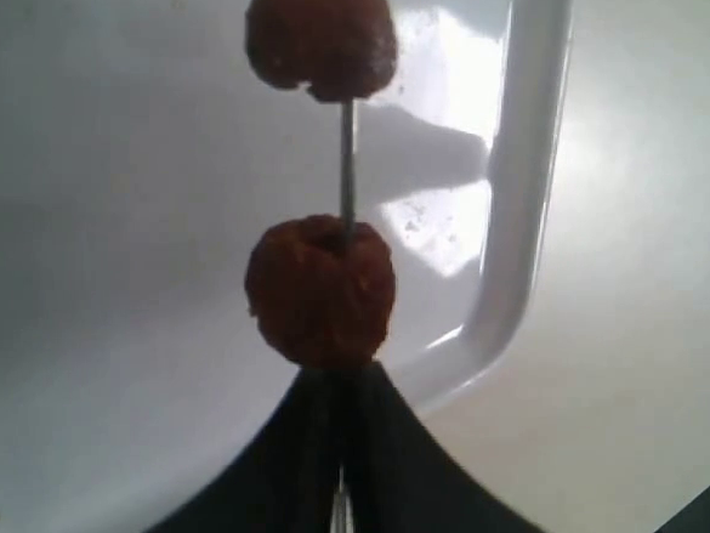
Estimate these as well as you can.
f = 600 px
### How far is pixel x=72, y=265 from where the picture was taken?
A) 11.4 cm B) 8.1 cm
A

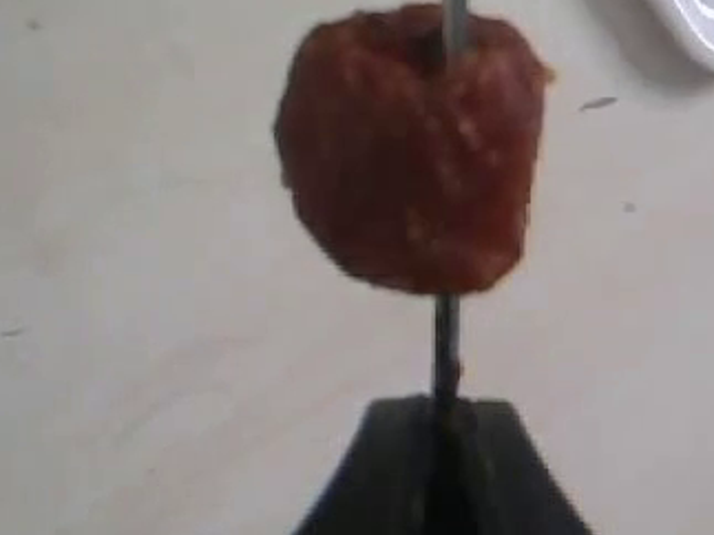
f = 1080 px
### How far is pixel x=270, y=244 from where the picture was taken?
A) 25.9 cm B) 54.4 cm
A

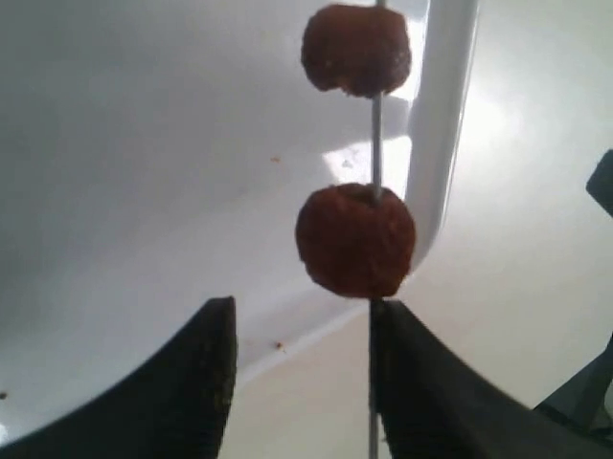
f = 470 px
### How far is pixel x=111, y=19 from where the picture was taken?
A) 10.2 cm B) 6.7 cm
A

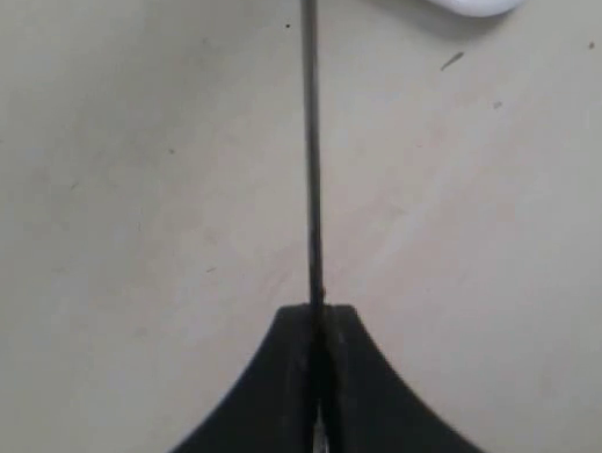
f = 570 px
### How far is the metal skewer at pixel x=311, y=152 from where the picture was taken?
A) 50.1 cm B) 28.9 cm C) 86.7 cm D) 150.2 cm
B

